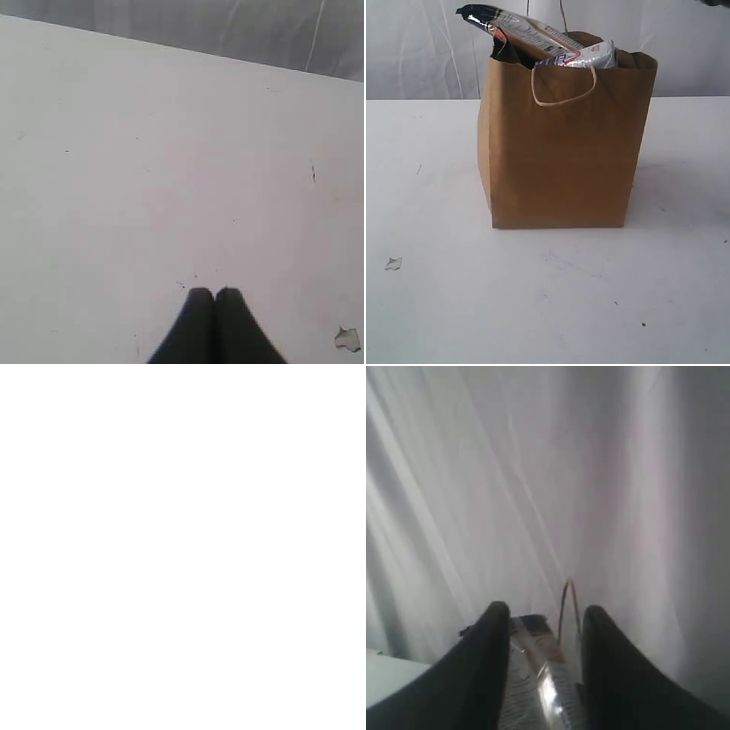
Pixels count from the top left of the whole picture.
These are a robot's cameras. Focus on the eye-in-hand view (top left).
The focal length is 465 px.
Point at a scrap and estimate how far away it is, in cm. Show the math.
Location: (347, 340)
Endpoints: (334, 337), (359, 340)
Span in pixels = sqrt((359 - 334)**2 + (340 - 337)**2) = 25 px
True span ~ 2.0 cm
Depth = focal length * true span / span in pixels = 465 * 2.0 / 25 = 37.2 cm
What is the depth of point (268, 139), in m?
0.58
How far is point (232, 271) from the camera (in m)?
0.41
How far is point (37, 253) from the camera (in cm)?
39.0
